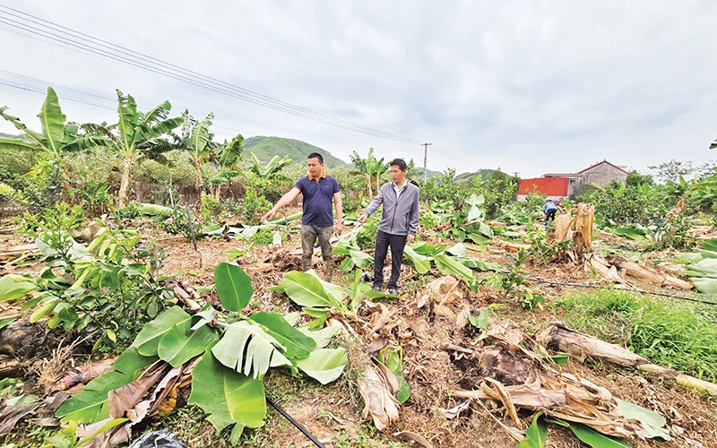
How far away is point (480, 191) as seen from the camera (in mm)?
10328

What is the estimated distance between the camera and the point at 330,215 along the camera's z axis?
3.96 m

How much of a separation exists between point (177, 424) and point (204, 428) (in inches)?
7.4

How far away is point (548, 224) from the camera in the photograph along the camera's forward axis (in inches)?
252

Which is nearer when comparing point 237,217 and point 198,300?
point 198,300

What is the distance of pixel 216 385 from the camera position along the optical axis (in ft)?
6.02

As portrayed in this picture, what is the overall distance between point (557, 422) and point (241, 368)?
2177 mm

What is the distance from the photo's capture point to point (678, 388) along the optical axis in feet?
7.29

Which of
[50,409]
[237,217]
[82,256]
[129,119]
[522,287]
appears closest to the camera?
[50,409]

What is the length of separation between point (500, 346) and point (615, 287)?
9.72ft

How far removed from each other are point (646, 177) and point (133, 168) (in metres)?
40.5

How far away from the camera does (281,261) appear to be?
178 inches

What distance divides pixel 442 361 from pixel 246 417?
1600 millimetres

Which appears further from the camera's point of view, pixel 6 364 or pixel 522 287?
pixel 522 287

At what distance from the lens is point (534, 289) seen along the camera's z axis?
4113 mm

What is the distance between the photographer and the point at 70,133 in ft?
27.3

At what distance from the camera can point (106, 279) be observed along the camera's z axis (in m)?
2.09

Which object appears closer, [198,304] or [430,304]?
[198,304]

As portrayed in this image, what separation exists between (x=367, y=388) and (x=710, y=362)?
119 inches

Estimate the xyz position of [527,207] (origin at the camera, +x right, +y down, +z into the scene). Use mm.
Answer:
(7480, -734, 12398)

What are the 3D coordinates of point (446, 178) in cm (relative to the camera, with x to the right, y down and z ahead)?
(365, -187, 1156)

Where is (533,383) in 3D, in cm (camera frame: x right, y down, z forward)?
(126, 114, 201)

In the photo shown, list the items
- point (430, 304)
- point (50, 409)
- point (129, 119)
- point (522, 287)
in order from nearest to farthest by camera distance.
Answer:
point (50, 409) < point (430, 304) < point (522, 287) < point (129, 119)
